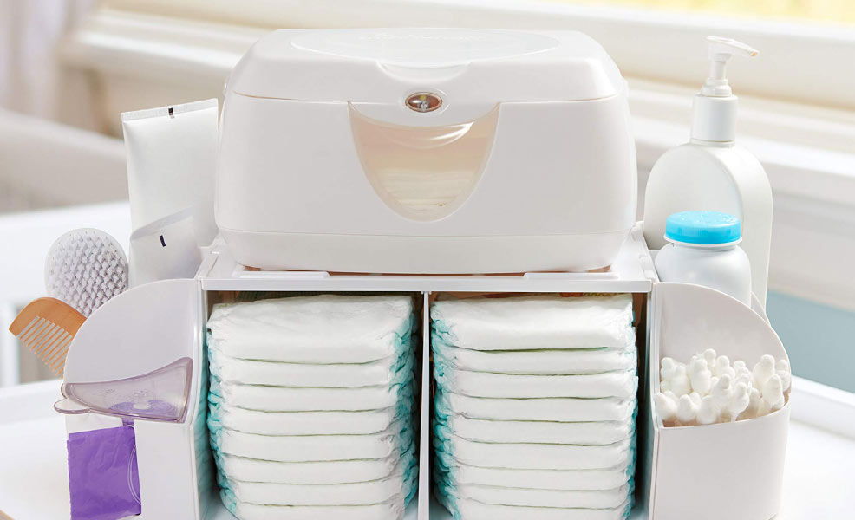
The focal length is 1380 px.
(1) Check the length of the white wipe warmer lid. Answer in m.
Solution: roughly 0.21 m
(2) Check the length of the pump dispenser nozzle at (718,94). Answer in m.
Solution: roughly 0.06 m
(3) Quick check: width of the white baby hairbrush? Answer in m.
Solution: roughly 0.05 m
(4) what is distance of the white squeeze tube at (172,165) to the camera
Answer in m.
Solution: roughly 0.84 m
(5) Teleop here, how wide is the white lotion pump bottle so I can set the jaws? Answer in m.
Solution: roughly 0.07 m
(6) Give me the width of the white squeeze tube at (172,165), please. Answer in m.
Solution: roughly 0.05 m
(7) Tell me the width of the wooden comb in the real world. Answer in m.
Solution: roughly 0.04 m
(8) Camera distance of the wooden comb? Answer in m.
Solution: roughly 0.81 m
